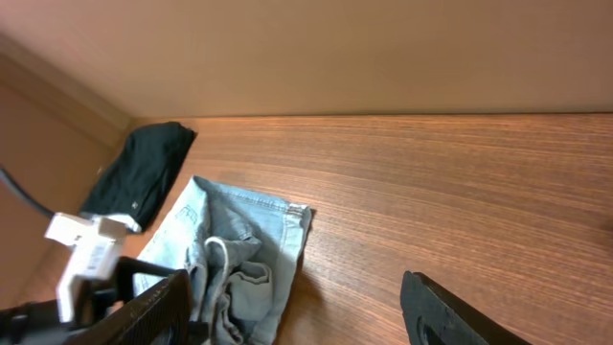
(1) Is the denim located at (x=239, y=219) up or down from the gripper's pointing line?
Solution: down
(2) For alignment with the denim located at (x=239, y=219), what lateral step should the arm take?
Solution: left: 3.9 in
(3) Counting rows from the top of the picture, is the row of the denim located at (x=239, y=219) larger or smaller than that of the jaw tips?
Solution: smaller
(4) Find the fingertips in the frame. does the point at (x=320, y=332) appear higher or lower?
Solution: lower
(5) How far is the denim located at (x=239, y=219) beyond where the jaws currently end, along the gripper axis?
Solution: 12.8 in
